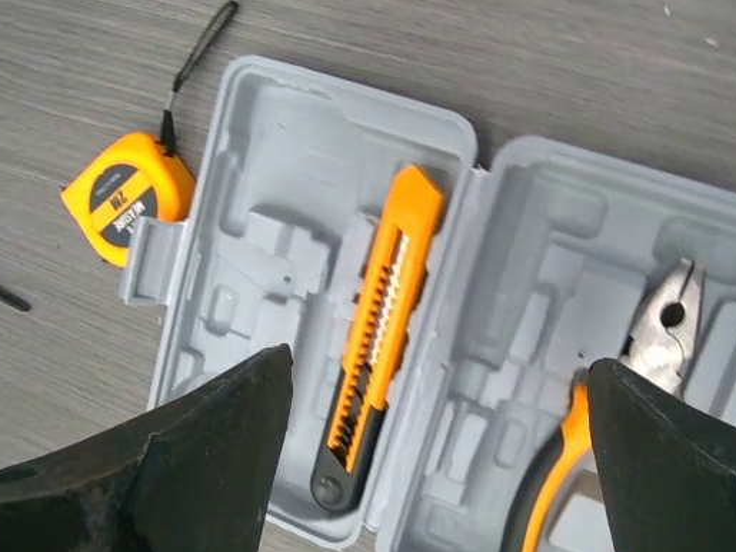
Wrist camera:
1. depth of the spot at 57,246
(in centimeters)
Around 36.3 centimeters
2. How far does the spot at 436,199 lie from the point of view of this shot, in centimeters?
Around 25.5 centimeters
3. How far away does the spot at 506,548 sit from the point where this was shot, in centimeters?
Around 25.3 centimeters
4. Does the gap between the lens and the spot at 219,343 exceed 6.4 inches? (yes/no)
Yes
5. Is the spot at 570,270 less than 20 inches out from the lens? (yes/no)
Yes
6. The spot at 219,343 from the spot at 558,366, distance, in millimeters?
Around 166 millimeters
